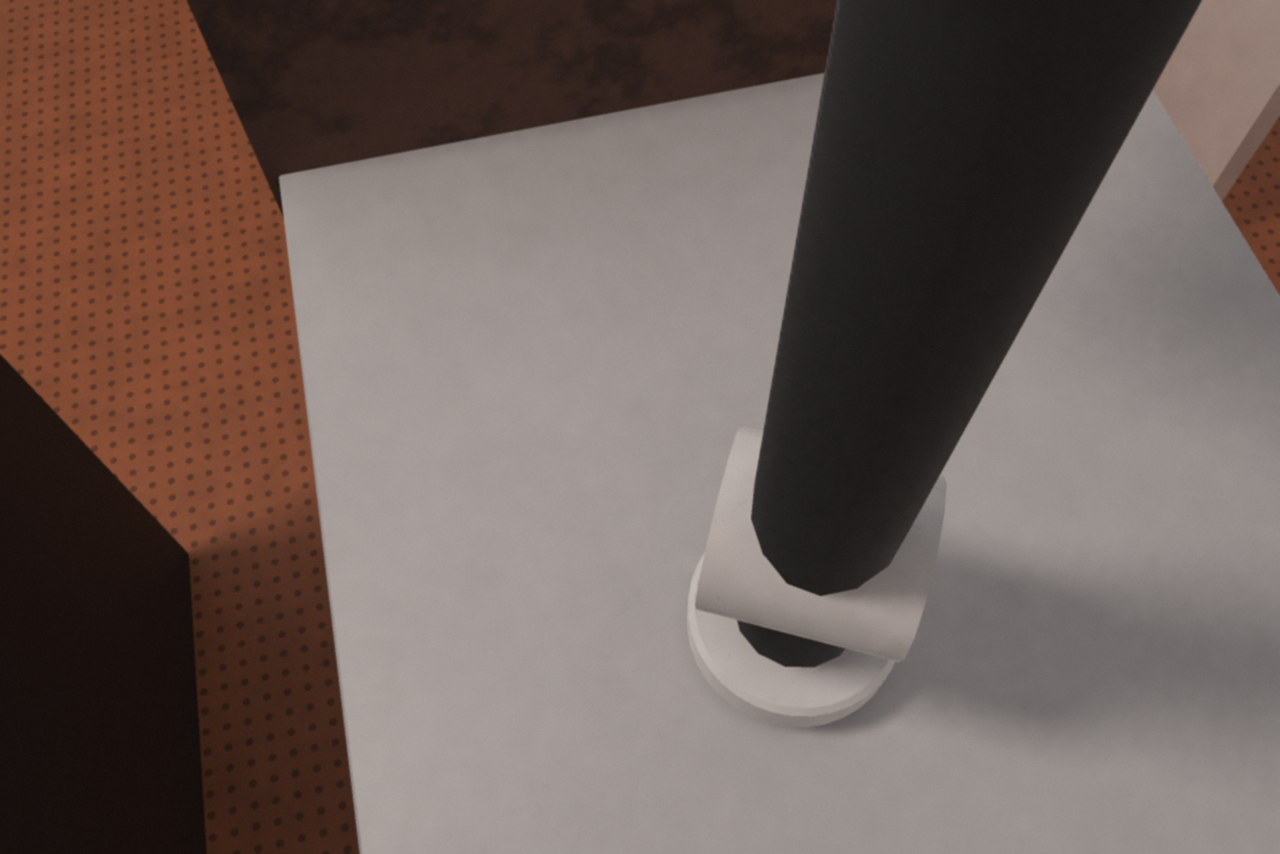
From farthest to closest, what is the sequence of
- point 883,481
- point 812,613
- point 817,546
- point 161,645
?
point 161,645 > point 812,613 > point 817,546 > point 883,481

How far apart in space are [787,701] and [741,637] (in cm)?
4.7

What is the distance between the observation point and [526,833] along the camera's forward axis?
67.8 cm

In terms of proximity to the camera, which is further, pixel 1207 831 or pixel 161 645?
pixel 161 645

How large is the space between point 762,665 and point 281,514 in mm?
985

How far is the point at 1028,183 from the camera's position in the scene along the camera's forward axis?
0.883 ft

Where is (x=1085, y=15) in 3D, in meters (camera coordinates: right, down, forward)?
(0.086, -0.079, 0.221)

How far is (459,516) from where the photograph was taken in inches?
30.53

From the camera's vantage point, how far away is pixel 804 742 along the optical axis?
702mm

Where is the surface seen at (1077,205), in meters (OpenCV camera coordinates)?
(0.110, -0.056, 0.290)

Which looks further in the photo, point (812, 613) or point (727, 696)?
point (727, 696)

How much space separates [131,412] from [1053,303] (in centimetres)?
124.8

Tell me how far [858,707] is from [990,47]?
21.09 inches

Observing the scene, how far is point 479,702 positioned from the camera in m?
0.715

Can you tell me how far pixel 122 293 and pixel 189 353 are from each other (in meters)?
0.157

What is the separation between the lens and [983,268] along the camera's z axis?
11.89 inches

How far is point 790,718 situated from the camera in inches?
26.93

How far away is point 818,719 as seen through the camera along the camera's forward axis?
0.688 m

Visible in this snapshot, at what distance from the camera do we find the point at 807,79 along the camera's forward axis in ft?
3.154

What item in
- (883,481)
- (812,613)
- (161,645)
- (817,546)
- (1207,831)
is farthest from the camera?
(161,645)

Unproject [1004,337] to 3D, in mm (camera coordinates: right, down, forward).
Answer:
(111, -27, 350)

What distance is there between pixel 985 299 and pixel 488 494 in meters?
0.513
